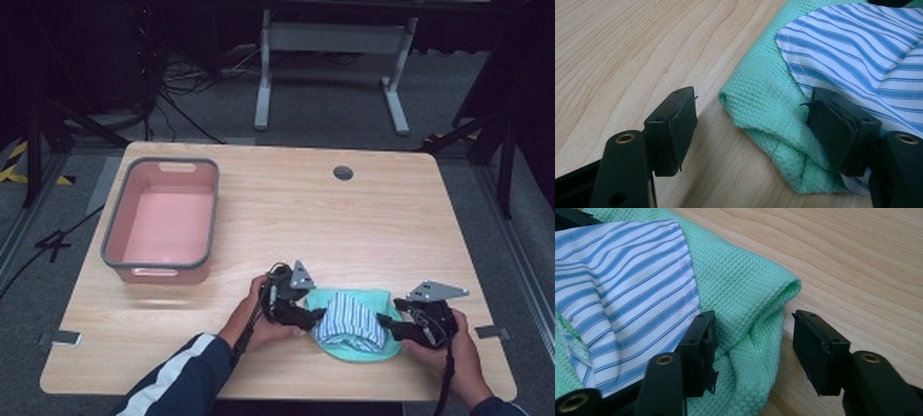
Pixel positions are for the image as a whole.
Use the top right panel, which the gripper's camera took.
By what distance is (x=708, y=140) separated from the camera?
0.333 ft

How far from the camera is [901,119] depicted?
8.2cm

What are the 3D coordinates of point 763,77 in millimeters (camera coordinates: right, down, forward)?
(12, -14, 94)

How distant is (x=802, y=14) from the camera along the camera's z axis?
11.5 cm

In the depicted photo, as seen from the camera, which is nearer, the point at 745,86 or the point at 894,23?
the point at 745,86

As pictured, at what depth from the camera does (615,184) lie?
0.160 feet

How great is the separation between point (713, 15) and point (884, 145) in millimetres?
135

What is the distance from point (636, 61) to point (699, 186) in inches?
3.55

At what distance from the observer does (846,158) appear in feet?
0.217

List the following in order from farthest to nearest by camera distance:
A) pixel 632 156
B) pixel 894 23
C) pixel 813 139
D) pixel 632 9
1. pixel 632 9
2. pixel 894 23
3. pixel 813 139
4. pixel 632 156

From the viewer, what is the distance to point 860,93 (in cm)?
8.9

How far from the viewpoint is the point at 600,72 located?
4.69 inches

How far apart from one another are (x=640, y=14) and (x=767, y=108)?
12.6 cm

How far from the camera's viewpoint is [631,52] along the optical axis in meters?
0.127

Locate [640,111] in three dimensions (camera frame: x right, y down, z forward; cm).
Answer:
(-5.7, 0.4, 10.8)

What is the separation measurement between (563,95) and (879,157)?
16.0 cm

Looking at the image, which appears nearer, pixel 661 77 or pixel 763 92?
pixel 763 92
